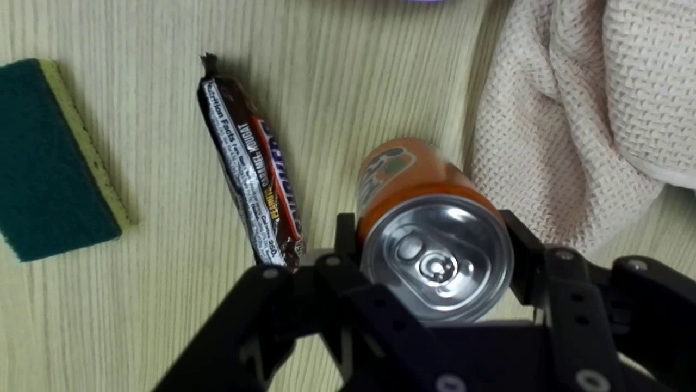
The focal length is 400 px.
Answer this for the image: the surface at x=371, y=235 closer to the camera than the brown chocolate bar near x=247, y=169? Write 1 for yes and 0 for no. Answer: 1
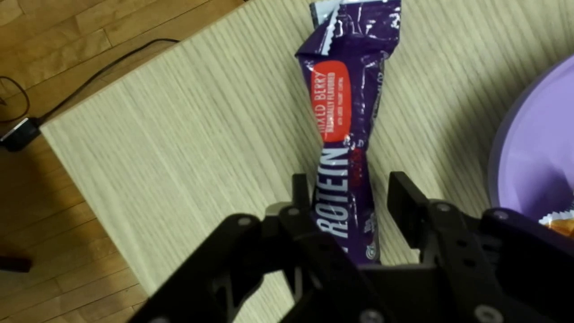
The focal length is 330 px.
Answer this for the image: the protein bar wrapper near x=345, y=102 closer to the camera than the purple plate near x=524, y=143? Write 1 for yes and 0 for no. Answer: 1
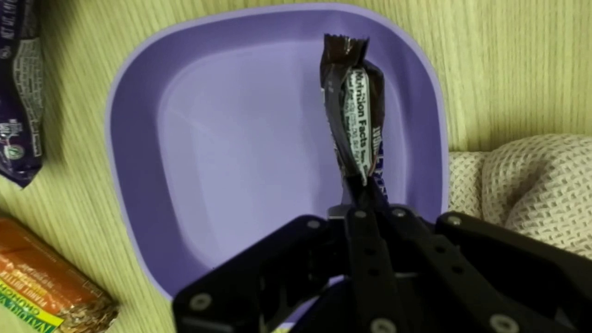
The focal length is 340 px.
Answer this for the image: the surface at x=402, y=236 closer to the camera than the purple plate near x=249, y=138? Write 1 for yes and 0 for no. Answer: 1
